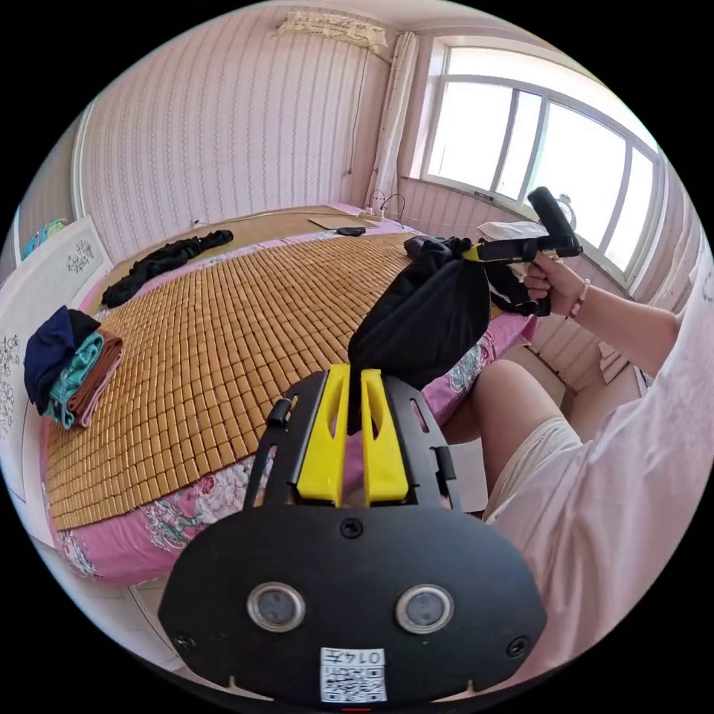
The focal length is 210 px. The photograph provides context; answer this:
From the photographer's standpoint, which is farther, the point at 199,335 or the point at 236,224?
the point at 236,224

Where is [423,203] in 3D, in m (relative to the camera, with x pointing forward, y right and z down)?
(1.502, 0.584, -1.439)

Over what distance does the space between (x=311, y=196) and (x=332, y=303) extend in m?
1.723

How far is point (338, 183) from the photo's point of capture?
1.561 meters

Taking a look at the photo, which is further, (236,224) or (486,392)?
(236,224)

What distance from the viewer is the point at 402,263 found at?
816 mm

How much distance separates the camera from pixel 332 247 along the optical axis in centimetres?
86.4

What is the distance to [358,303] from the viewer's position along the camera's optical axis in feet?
1.936

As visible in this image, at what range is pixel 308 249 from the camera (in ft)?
2.723

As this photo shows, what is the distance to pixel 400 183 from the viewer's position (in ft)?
5.100

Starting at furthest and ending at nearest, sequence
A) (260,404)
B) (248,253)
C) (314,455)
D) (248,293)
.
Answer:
(248,253)
(248,293)
(260,404)
(314,455)

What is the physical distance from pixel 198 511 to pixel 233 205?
79.79 inches

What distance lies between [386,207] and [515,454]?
220.4 centimetres

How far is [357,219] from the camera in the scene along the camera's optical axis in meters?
1.270

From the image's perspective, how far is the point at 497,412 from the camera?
369 millimetres

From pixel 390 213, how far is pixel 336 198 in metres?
0.561

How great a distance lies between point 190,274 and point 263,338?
611 mm

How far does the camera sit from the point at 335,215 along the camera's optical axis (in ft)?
4.331

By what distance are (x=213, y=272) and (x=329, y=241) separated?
0.556 metres

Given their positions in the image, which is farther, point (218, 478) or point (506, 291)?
point (506, 291)

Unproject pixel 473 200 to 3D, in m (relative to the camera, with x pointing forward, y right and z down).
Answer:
(1.179, 0.893, -1.266)

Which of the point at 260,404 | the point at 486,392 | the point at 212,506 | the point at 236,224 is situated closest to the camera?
the point at 212,506

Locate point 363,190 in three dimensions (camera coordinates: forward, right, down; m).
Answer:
(1.719, 0.047, -1.777)
